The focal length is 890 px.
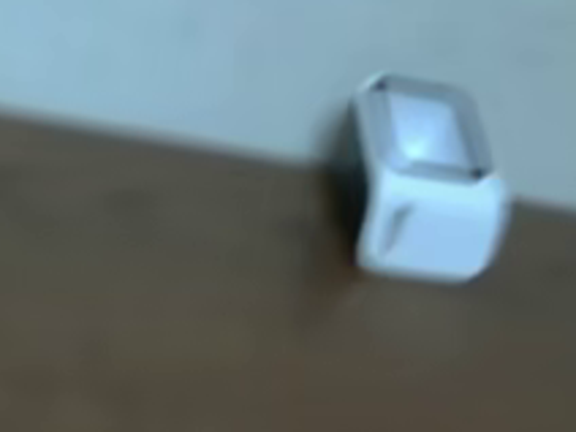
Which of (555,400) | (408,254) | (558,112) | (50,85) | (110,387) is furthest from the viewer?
(558,112)

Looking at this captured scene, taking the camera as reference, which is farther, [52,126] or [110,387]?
[52,126]

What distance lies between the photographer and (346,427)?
0.427 meters

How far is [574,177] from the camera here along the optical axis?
71.4cm

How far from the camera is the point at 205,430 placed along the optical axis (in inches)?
15.60

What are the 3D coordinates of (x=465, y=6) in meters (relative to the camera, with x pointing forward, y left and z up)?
(0.624, -0.121, 0.145)

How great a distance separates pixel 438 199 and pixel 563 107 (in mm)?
201

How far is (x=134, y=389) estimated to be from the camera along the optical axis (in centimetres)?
40.5

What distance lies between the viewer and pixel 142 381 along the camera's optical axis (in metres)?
0.412

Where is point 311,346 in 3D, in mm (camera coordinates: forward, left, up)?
(475, -11, -70)

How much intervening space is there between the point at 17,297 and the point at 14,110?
0.208 meters

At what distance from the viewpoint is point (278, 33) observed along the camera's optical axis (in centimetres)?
61.1

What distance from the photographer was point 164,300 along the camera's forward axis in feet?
1.552

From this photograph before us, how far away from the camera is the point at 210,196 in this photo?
58.8 cm

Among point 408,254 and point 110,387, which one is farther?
point 408,254

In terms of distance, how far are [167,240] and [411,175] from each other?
151mm

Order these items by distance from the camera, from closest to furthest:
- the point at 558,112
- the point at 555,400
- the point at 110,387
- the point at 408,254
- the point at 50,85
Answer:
the point at 110,387
the point at 555,400
the point at 408,254
the point at 50,85
the point at 558,112

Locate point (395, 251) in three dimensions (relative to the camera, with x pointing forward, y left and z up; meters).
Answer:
(0.541, -0.064, -0.022)

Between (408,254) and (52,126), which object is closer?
(408,254)

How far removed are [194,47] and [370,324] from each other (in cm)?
23.1

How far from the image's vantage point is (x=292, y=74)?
62.7cm

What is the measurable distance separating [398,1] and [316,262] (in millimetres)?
194
